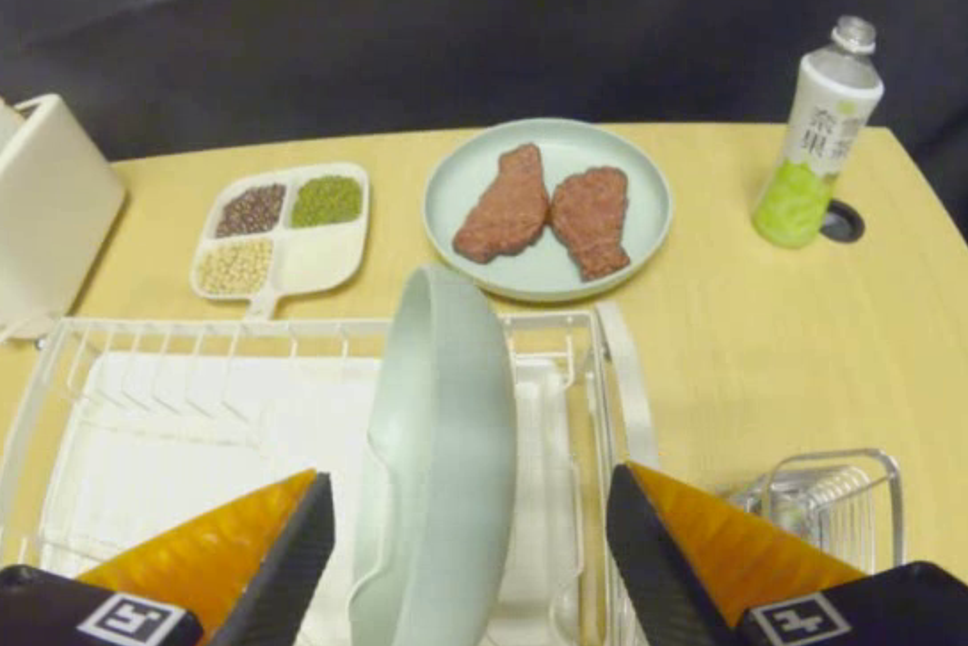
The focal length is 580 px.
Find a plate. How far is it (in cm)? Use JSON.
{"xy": [534, 274], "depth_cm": 45.0}
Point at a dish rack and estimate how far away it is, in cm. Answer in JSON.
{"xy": [178, 413], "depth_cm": 37.2}
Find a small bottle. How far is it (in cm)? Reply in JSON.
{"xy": [842, 88], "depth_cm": 31.2}
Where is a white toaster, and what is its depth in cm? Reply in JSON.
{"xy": [4, 244], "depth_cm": 36.2}
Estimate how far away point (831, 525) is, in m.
0.259
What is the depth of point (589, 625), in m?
0.256
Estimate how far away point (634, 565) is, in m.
0.111
